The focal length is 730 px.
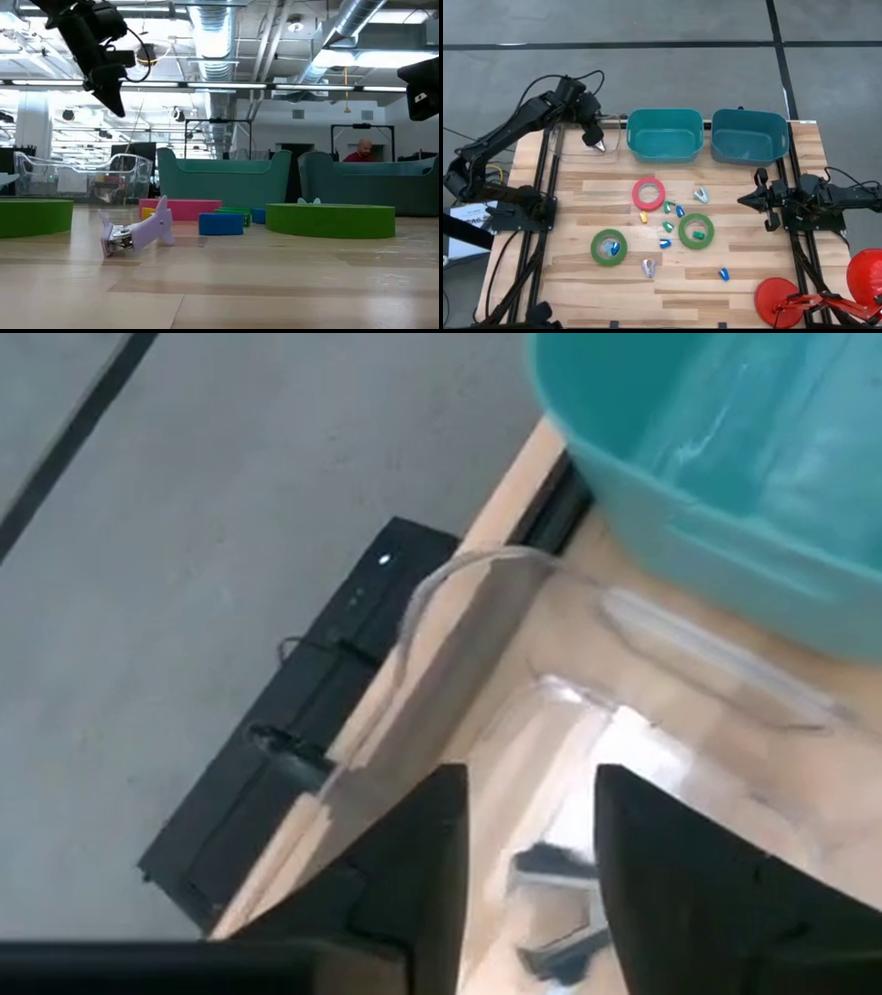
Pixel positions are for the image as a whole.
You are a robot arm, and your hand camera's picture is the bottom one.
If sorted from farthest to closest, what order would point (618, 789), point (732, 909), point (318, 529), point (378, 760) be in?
point (318, 529)
point (378, 760)
point (618, 789)
point (732, 909)

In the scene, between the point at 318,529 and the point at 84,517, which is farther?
the point at 84,517

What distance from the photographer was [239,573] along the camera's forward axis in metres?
1.42

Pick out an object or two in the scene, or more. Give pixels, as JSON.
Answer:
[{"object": "clear bin", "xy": [689, 742]}]

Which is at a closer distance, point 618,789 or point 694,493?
point 618,789

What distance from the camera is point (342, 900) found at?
65mm

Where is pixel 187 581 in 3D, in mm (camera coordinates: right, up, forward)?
(-500, 164, 1456)

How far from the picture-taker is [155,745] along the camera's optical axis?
1376mm

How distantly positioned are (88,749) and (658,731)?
1364mm

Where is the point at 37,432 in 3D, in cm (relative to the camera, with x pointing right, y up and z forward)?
(-92.2, 52.9, 168.8)

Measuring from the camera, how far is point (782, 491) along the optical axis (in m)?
0.31

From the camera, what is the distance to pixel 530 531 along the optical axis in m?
0.32

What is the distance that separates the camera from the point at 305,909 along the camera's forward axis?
0.209ft

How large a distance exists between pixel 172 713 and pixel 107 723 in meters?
0.14

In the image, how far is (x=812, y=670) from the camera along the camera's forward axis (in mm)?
285

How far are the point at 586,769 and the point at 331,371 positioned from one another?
4.534 ft

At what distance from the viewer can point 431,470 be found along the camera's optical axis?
136.4 centimetres

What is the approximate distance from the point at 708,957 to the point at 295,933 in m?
0.04
